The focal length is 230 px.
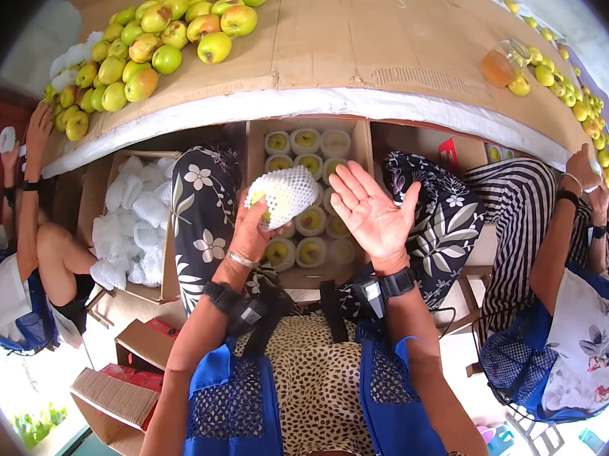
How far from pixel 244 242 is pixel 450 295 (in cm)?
78.3

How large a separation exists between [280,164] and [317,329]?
0.443 metres

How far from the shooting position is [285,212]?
1.038 feet

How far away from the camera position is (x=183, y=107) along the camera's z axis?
31.4 cm

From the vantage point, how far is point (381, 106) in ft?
0.993

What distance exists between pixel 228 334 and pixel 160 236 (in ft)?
1.337

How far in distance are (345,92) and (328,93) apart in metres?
0.026

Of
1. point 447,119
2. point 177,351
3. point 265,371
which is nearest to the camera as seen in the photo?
point 265,371

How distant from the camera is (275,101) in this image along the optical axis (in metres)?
0.317

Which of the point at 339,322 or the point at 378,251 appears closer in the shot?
the point at 378,251

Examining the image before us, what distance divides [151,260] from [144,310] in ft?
1.504

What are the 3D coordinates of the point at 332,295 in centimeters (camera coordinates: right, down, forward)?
(5.1, 12.2, 41.1)

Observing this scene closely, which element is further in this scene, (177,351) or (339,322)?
(339,322)

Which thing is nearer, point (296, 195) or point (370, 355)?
point (370, 355)

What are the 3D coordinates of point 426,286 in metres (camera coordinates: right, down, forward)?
(0.199, 0.095, 0.336)

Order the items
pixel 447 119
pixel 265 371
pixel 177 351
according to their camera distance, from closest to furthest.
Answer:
pixel 265 371
pixel 177 351
pixel 447 119

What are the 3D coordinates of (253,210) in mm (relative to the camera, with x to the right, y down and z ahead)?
(-68, -24, 305)

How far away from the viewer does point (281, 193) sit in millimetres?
302

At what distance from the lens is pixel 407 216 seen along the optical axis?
29.6 cm

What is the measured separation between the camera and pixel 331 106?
12.18 inches

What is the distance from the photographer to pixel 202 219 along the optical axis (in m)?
0.313

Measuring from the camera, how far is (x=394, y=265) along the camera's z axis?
0.319 metres

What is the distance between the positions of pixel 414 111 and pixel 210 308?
41.8cm
